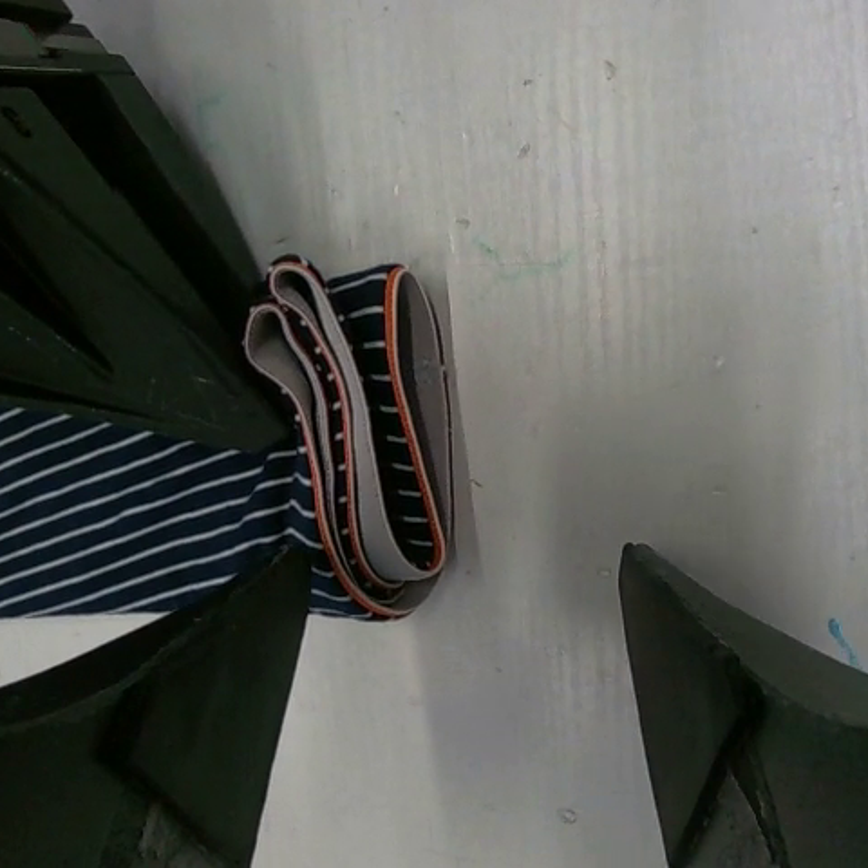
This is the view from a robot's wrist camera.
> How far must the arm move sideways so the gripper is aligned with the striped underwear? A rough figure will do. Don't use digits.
left: five inches
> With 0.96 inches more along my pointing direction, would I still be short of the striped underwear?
yes
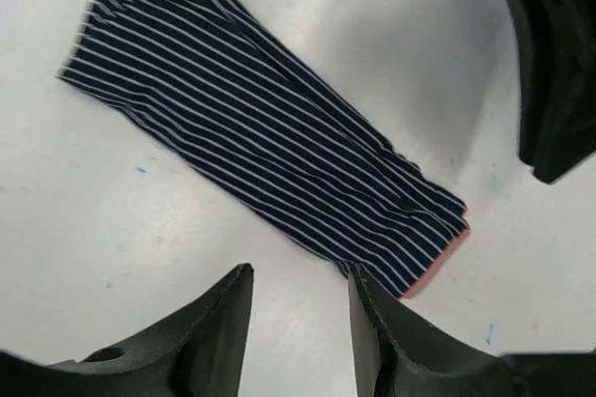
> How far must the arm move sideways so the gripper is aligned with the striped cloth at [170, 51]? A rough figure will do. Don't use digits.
left: three inches
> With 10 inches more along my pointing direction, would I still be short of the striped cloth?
no
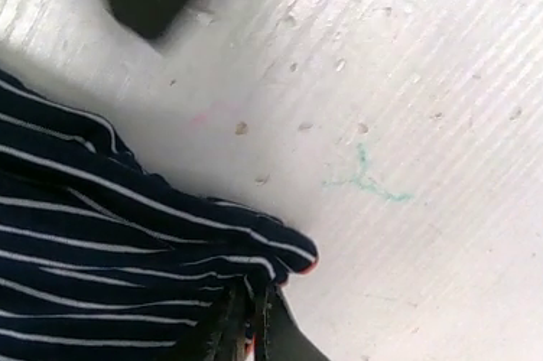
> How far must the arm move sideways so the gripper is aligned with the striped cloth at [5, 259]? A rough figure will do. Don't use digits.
left: two inches
